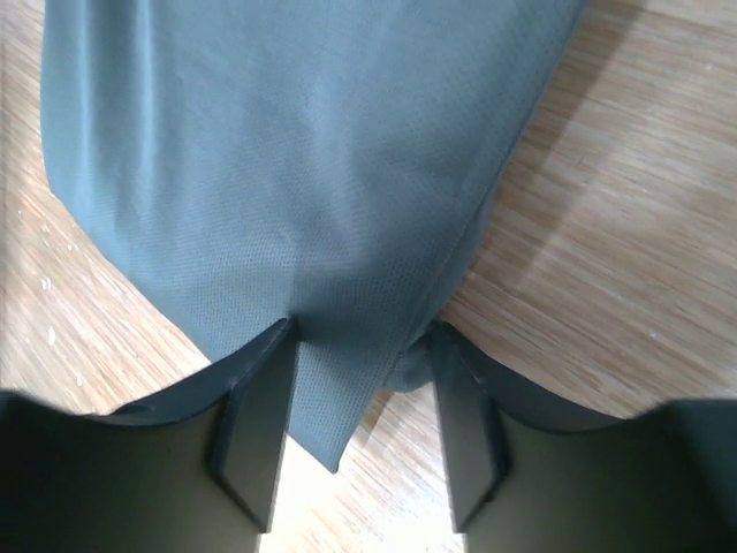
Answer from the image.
Operator: please estimate depth for the surface at (577, 219)
Report lengths in millimeters.
Robot: Roughly 124 mm from the viewpoint.
Operator: Quick one: the surface at (699, 186) nearer the lens than the surface at (212, 417)?
Robot: no
Operator: When you look at this photo, can you tell me which of the two, the surface at (302, 533) or the surface at (387, 502), is positioned farther away from the camera that took it?
Robot: The farther one is the surface at (302, 533).
Operator: In the actual world, the surface at (274, 357) is how far from the surface at (31, 101) in millimeters?
Robot: Somewhere around 303 mm.
Operator: Camera-to-surface at (274, 357) range in millimeters?
Robot: Somewhere near 118 mm.
Operator: What depth does the camera see the surface at (31, 101) at in millimeters?
Robot: Roughly 298 mm.
